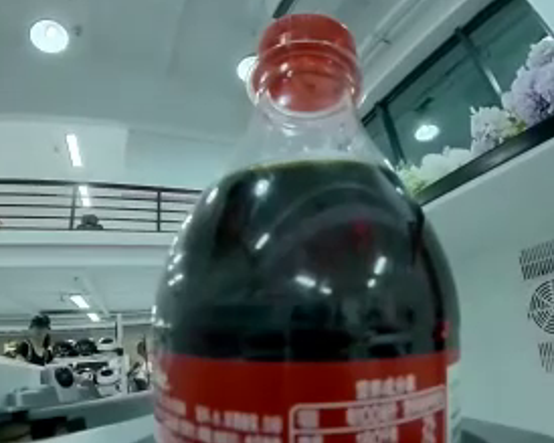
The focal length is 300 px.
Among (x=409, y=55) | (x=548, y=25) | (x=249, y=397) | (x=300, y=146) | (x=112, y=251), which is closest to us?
(x=249, y=397)

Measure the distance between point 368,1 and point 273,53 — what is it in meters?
4.750

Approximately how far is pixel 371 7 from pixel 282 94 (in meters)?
4.786

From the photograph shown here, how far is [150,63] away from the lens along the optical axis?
173.77 inches

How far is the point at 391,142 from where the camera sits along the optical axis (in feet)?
13.930

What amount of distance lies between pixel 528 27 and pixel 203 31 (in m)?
4.113

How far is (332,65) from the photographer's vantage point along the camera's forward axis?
89mm

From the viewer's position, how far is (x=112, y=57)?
4.230m

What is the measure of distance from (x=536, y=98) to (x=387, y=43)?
173.52 inches

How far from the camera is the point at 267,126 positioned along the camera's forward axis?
3.47 inches

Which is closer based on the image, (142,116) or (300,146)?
(300,146)

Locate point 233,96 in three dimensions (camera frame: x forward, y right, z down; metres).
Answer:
(4.934, -0.727, -2.050)

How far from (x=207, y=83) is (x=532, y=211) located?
5.163 meters

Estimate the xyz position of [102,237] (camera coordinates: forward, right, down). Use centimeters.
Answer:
(405.5, -244.7, 17.6)

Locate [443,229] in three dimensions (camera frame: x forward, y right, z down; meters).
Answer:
(0.383, 0.228, 0.007)

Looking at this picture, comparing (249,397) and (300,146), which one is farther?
(300,146)

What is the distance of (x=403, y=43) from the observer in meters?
3.670

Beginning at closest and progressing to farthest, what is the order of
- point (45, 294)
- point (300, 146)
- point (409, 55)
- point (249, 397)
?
point (249, 397) → point (300, 146) → point (409, 55) → point (45, 294)

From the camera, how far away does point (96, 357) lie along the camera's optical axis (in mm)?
3477

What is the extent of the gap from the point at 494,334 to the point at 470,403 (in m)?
0.147

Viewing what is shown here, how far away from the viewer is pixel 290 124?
0.284 ft

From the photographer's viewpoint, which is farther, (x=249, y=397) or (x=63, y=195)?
(x=63, y=195)

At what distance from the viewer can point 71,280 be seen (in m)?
4.417
